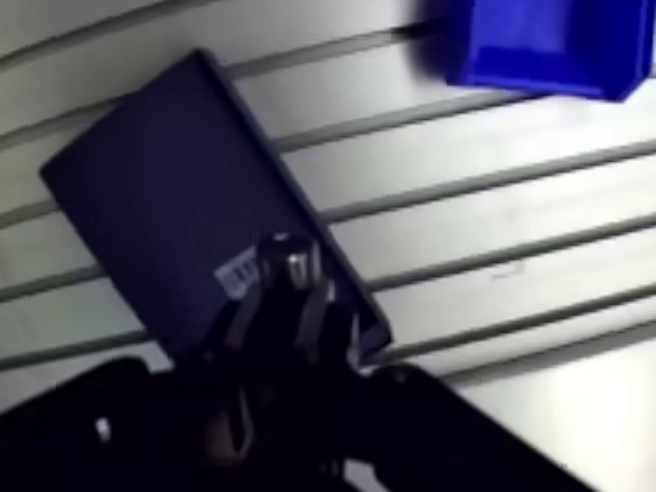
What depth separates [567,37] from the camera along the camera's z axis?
0.380m

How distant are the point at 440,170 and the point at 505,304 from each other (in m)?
0.100

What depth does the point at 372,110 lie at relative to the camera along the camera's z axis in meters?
0.395

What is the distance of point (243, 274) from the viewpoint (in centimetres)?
41.7

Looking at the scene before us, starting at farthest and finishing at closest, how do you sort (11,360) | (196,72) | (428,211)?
(11,360), (428,211), (196,72)

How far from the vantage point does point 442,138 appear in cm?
40.0

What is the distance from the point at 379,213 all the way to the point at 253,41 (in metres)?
0.131

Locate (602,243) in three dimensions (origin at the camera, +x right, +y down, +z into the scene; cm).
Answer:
(18.1, -0.2, 41.6)

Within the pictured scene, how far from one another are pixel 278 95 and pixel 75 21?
0.460ft

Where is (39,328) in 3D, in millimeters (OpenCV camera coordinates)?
(-203, 57, 435)

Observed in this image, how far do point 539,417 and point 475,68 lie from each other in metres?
0.243

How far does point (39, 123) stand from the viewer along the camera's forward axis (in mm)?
400

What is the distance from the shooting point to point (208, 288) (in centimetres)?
42.0

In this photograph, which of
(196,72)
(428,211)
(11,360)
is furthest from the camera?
(11,360)

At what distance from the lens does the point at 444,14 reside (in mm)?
380

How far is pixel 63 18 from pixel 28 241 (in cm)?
14.8

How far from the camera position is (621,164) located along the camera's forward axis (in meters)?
0.402

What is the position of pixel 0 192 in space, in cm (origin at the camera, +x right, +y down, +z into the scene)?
(-22.2, -3.5, 41.3)

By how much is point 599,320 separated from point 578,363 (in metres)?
0.034

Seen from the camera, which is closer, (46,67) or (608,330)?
(46,67)

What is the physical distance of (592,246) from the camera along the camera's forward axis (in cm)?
41.6

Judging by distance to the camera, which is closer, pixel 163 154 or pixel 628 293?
pixel 163 154
